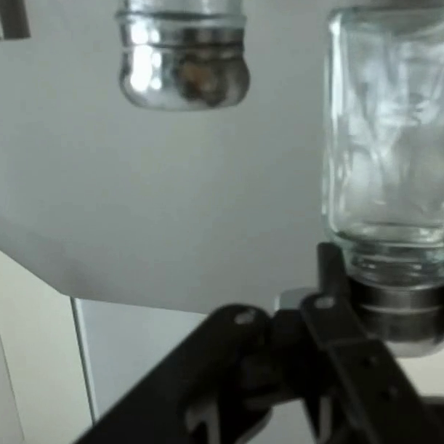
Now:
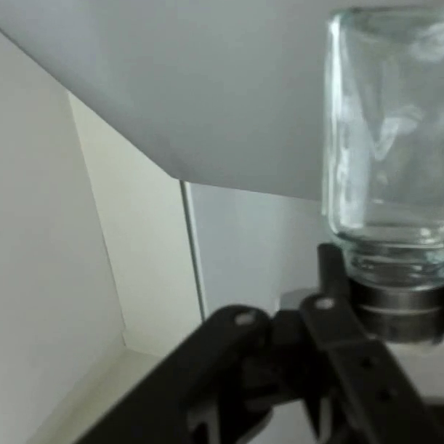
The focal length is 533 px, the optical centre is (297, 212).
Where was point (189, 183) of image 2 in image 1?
[80, 300]
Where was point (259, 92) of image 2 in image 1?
[136, 220]
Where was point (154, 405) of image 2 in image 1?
on the gripper
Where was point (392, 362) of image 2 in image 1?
on the gripper
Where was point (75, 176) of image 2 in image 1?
out of view
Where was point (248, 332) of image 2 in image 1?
on the gripper
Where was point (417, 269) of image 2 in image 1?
moved
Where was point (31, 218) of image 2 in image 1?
out of view
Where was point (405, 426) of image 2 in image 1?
on the gripper
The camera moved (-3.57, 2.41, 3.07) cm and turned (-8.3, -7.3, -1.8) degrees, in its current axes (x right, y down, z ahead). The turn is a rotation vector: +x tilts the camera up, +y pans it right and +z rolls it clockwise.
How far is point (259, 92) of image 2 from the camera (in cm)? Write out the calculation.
Same point in image 1: (136, 220)
Lens distortion: small
Without the rotation = (136, 220) rotated by (8.3, 7.3, 1.8) degrees = (208, 139)
Parallax in x = 208 - 259 = -51 px
Pixels from centre = 208 - 297 = -89 px
Depth = (focal length * move right - pixels from centre * move ahead) / parallax = (533 * (-3.57) - (-89) * 3.07) / (-51) = (-1902.81 - (-273.23)) / (-51) = -1629.58 / (-51) = 32.0 cm
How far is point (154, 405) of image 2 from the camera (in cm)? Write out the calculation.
Same point in image 1: it moves with the camera, so can't triangulate
Estimated depth ~ 9.0 cm
